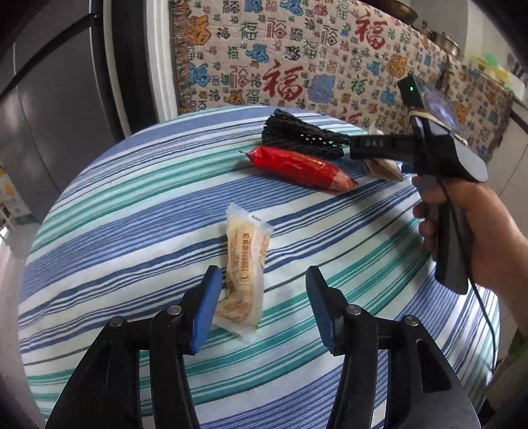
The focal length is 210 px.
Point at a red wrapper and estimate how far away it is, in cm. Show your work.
Position in the image: (297, 168)
Endpoints: (296, 183), (305, 154)
Span in pixels = √((305 − 296)² + (183 − 154)²) = 30 px
True span ≈ 3.2 cm
Distance from the camera = focal length × true span ÷ span in pixels = 210 × 3.2 ÷ 30 = 22.4 cm
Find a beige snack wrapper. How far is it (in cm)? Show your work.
Position in the image: (246, 264)
Endpoints: (225, 271), (264, 276)
Span in pixels = √((264 − 225)² + (276 − 271)²) = 39 px
True span ≈ 2.7 cm
Distance from the camera = focal length × true span ÷ span in pixels = 210 × 2.7 ÷ 39 = 14.5 cm
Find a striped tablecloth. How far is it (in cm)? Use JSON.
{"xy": [132, 214], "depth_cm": 17.8}
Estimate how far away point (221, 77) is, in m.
0.444
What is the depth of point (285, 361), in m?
0.109
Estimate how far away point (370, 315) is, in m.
0.068
